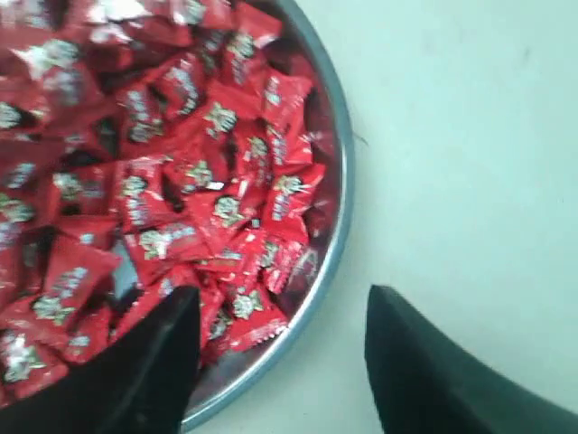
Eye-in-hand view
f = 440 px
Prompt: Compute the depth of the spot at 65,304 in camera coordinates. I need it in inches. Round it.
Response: 7 inches

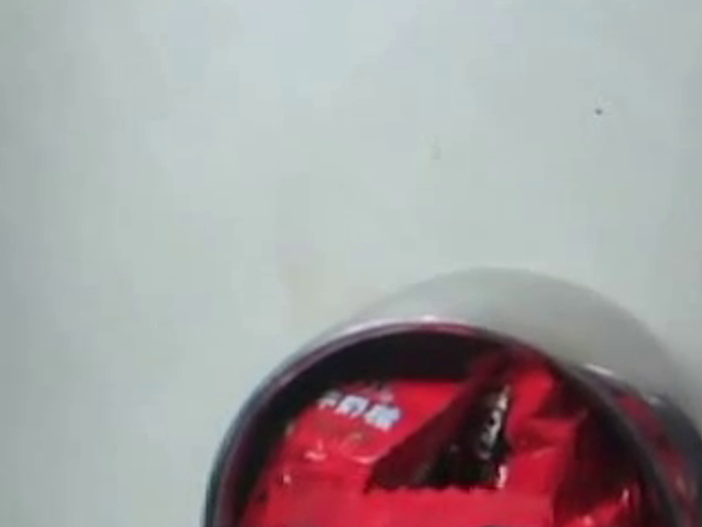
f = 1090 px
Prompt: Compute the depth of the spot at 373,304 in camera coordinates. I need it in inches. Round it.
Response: 9 inches

